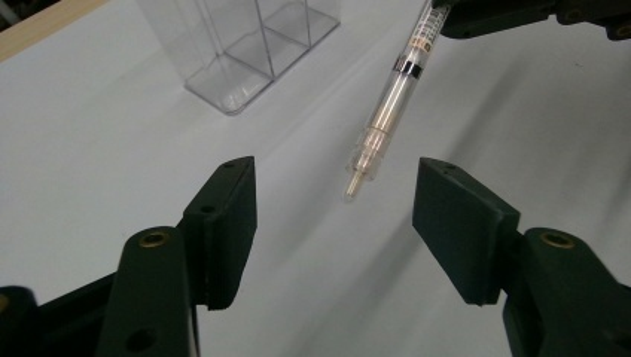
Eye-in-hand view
**Question:** Is the surface at (497, 43) in front of the pen at (389, 104), as seen from the camera?
**Answer:** No

**Question:** Is the surface at (238, 78) in front of the surface at (346, 238), as seen from the camera?
**Answer:** No

**Question:** Is the surface at (276, 249) in front of the surface at (78, 186), as seen from the camera?
**Answer:** Yes

